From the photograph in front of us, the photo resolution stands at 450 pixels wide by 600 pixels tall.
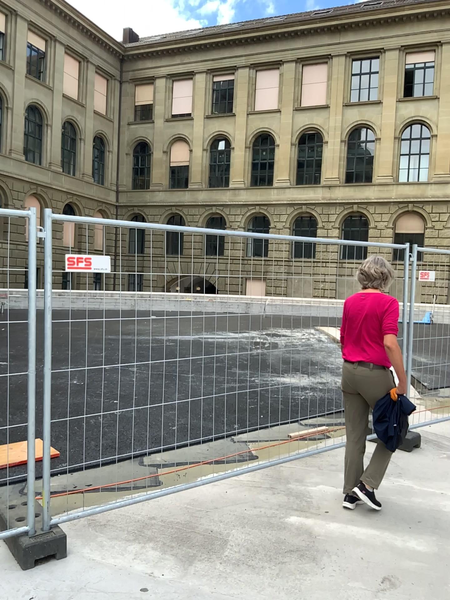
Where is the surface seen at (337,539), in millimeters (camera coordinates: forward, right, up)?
(3092, 689, -1487)

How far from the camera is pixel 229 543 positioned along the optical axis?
303cm

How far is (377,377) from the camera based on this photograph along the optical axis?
3.39 m

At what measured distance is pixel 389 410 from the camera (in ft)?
11.4

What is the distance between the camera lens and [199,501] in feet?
11.7

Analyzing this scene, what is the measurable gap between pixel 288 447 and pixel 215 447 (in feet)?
2.25

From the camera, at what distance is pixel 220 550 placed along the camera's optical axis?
116 inches

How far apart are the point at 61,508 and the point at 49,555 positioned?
23.4 inches

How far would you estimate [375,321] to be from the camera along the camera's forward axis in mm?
3416

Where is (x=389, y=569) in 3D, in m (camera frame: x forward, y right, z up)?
(2.78, 0.91, -1.51)

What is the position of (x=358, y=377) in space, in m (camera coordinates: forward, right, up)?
(3.38, 0.90, -0.53)

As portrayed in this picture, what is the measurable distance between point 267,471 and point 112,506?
132cm

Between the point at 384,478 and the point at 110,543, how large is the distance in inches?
88.5

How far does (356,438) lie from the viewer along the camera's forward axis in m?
3.47

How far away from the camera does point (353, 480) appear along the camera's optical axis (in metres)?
3.51

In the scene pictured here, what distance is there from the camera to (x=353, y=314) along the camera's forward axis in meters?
3.45
